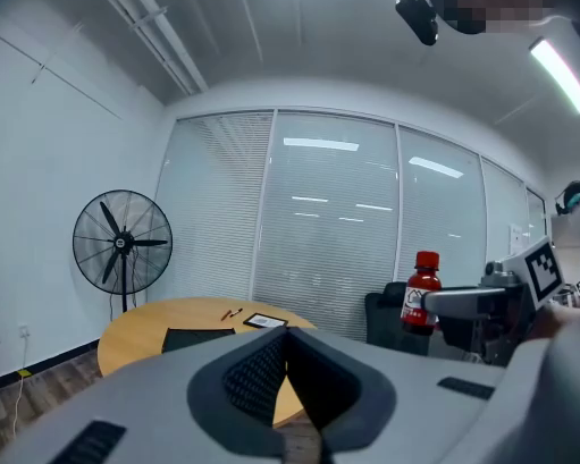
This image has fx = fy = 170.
The offset in depth of the point at 194,319 relative to the bottle at 420,293 is 0.55 m.
The camera is separated from the point at 426,234 by 1.20 m.
Of the two, the point at 278,146 and the point at 251,328, the farther is the point at 278,146.
The depth of the point at 178,281 is 1.30 m.
Seen from the camera, the point at 316,212 lies at a depth of 1.28 m.
The distance between the camera and the point at 285,103 comes out to 1.41 m.
The straight-line distance between the point at 178,281 and the point at 285,103 is 1.88 m.
